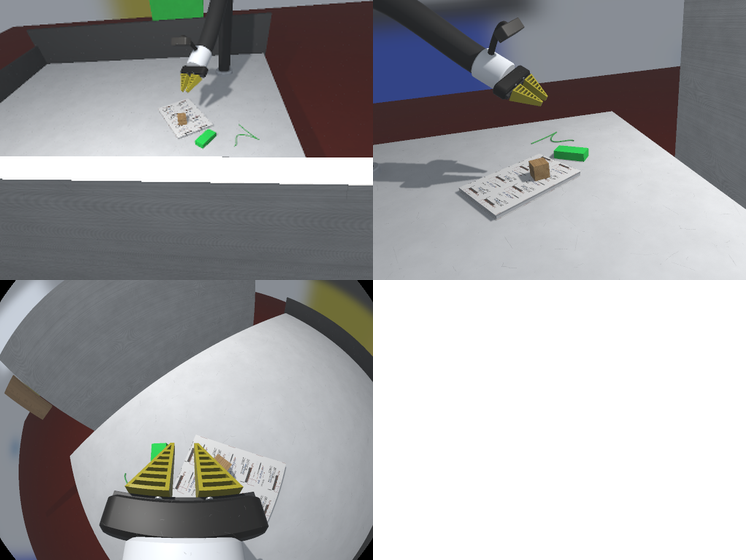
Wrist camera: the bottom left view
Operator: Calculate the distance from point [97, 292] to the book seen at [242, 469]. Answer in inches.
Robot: roughly 28.4 inches
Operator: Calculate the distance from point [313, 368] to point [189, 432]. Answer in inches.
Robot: roughly 20.9 inches
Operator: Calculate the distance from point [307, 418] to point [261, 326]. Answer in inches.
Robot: roughly 19.7 inches
